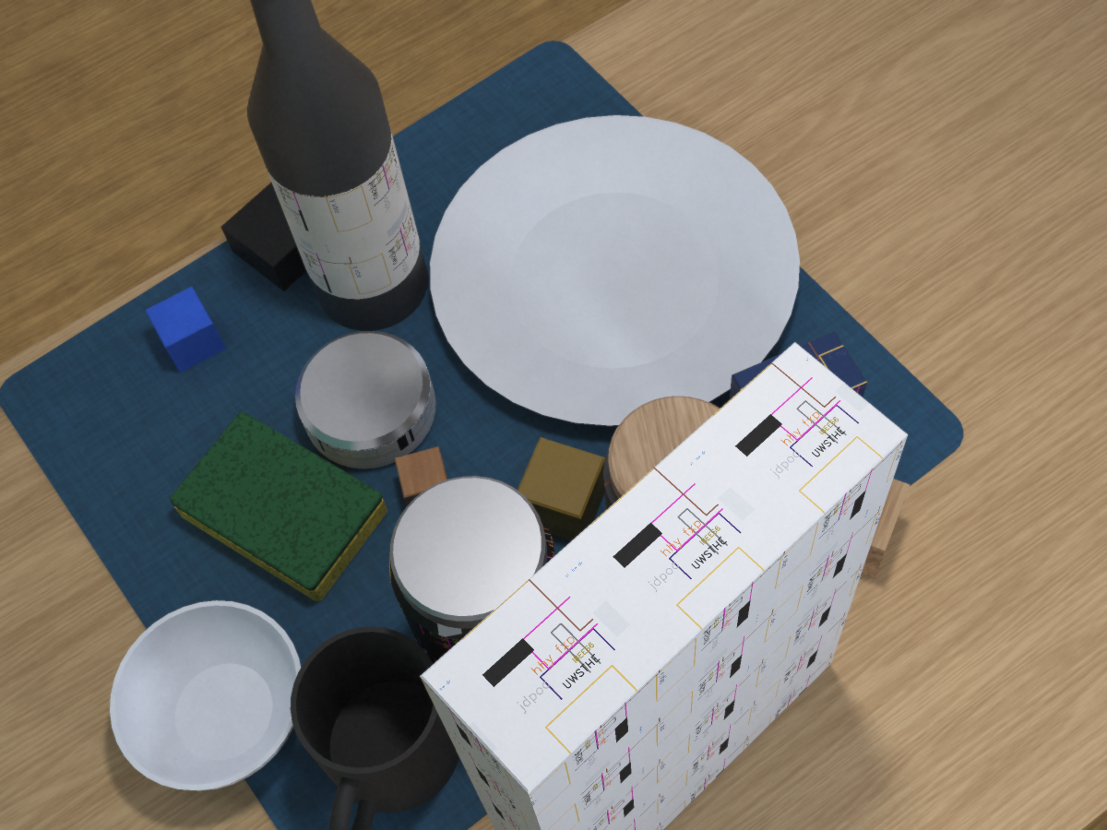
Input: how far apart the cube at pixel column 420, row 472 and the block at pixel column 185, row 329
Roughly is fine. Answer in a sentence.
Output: The Euclidean distance from the cube at pixel column 420, row 472 to the block at pixel column 185, row 329 measures 19 cm.
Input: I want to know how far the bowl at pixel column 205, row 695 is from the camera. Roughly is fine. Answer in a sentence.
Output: Along the camera's viewing axis, the bowl at pixel column 205, row 695 is 84 cm out.
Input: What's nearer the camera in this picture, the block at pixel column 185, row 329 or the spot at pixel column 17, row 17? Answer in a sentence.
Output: The block at pixel column 185, row 329 and the spot at pixel column 17, row 17 differ in depth, and the closer of them is the block at pixel column 185, row 329.
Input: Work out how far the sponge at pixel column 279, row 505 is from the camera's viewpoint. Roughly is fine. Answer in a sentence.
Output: The sponge at pixel column 279, row 505 appears at a camera distance of 87 cm.
